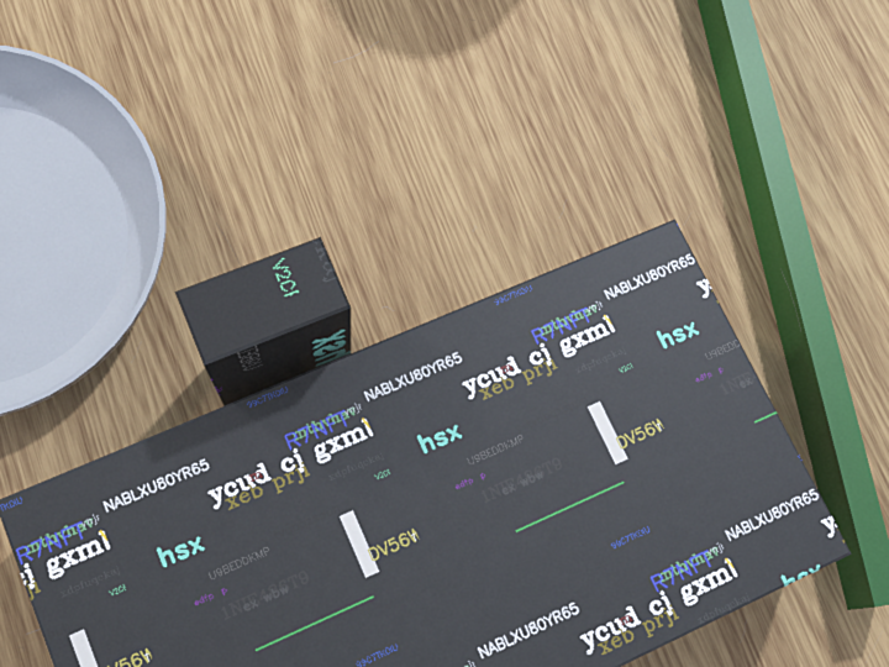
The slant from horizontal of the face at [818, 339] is 0°.
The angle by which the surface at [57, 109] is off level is 31°.
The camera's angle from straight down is 16°.
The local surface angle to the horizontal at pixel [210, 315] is 0°.
